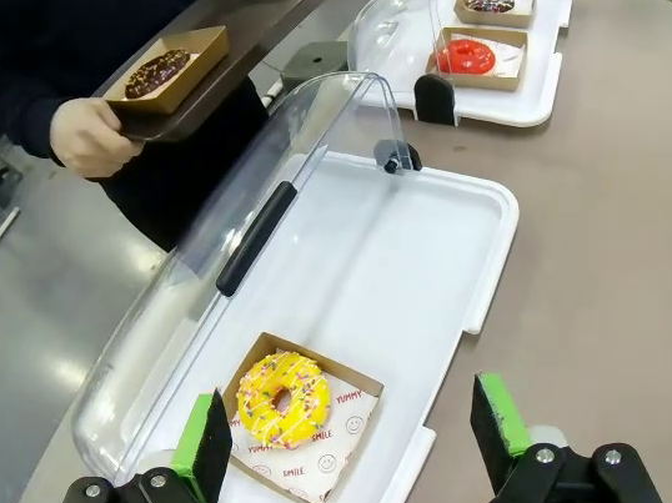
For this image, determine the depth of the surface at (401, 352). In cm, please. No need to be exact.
43 centimetres
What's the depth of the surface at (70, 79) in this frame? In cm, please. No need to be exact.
54 centimetres
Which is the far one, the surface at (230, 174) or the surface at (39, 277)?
The surface at (39, 277)
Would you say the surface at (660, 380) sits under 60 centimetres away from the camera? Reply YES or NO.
YES
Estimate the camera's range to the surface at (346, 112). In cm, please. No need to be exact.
39 centimetres
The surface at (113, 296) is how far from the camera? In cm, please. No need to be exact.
190 centimetres
